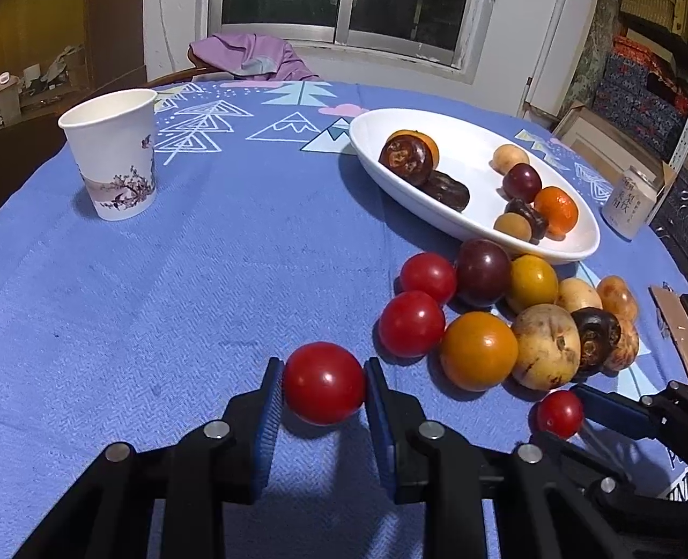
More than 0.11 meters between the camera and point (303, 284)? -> Yes
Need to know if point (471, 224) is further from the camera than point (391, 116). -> No
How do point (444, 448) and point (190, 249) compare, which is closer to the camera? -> Point (444, 448)
